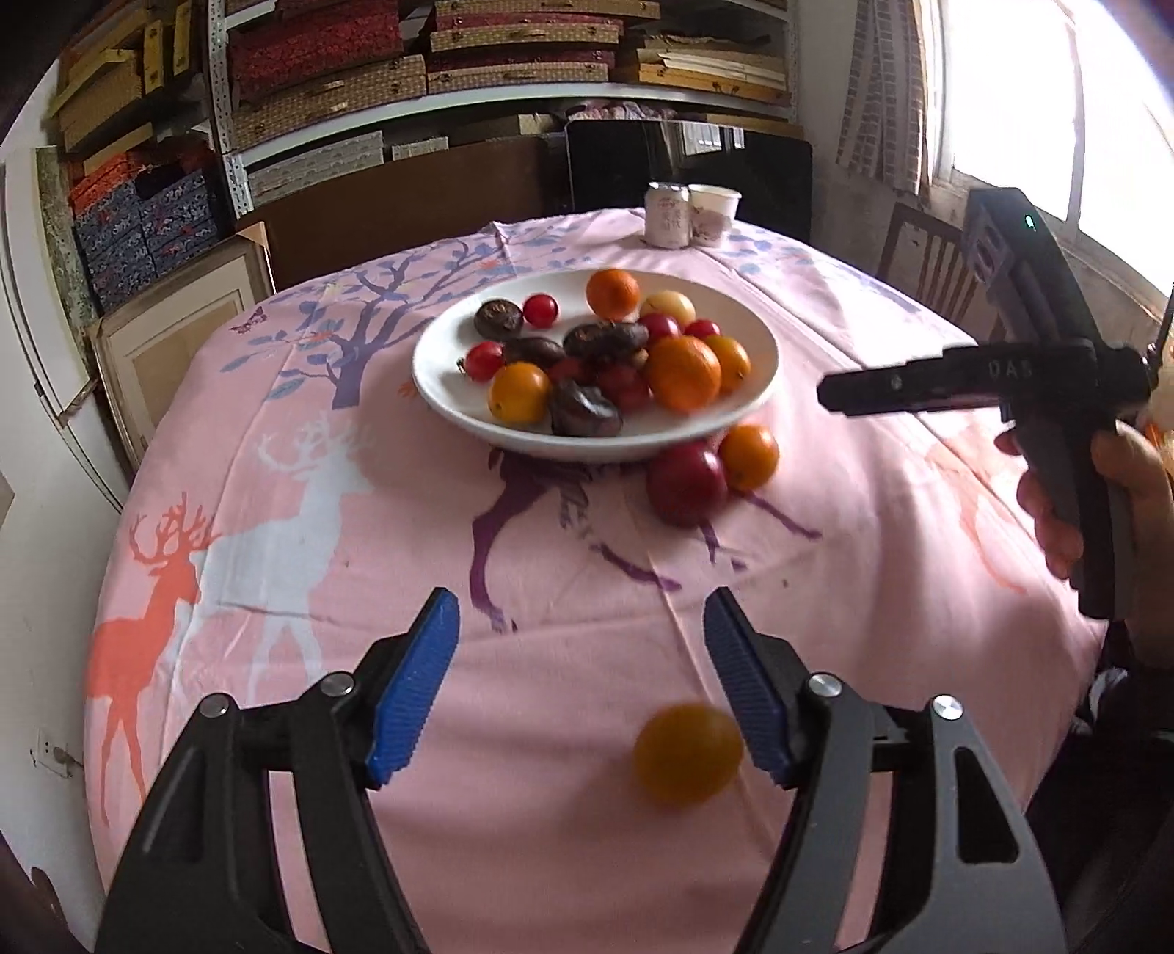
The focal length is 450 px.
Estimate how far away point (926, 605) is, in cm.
17.1
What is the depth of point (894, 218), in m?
0.712
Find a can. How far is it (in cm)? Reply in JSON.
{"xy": [666, 200], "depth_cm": 50.8}
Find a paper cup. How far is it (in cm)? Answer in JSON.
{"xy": [715, 207], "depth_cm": 51.6}
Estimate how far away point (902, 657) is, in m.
0.156
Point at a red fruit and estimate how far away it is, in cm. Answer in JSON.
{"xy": [687, 475], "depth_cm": 20.6}
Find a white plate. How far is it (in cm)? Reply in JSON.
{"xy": [450, 336], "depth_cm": 33.1}
